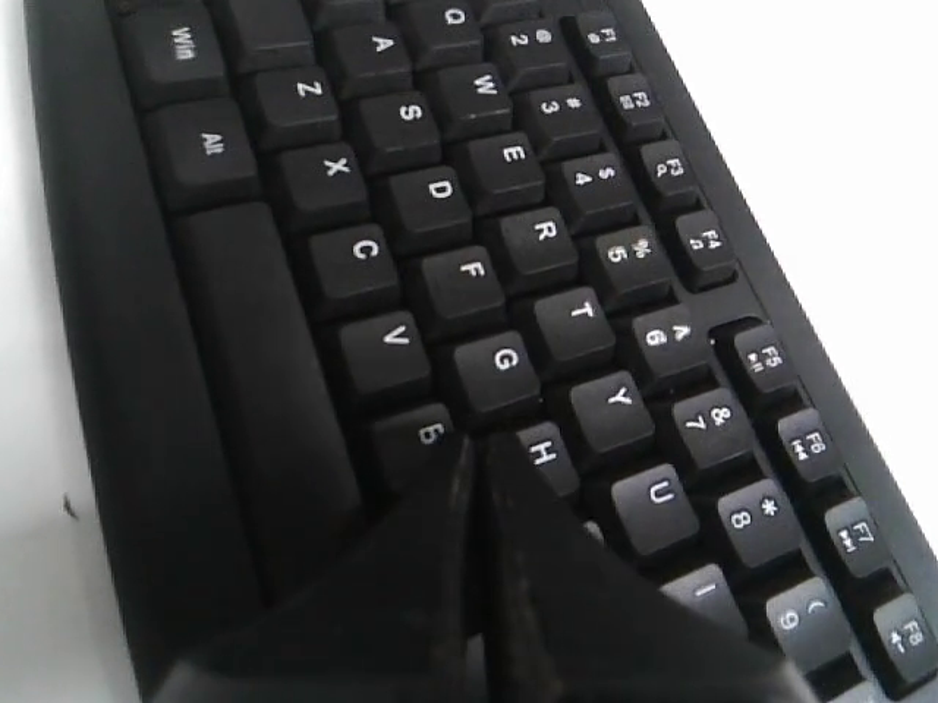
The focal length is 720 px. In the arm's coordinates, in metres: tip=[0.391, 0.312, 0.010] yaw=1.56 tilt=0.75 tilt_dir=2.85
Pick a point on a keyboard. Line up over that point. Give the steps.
Keyboard: pixel (362, 230)
Where the gripper would land: (467, 526)
Gap right in the picture: about -0.022 m
Gap up in the picture: about 0.056 m
Picture right, in the arm's axes = (cos(yaw), sin(yaw)) = (cos(1.56), sin(1.56)) = (0.011, 1.000)
Picture up, in the arm's axes = (-sin(yaw), cos(yaw)) = (-1.000, 0.011)
Move = gap right * picture right + gap up * picture up = -0.022 * (0.011, 1.000) + 0.056 * (-1.000, 0.011) = (-0.056, -0.021) m
Goal = tip + move = (0.391, 0.312) + (-0.056, -0.021) = (0.335, 0.291) m
Distance to move = sqrt((-0.056)^2 + (-0.021)^2) = 0.060 m
Lined up already (within 0.02 m)? 0.060 >= 0.02, so no
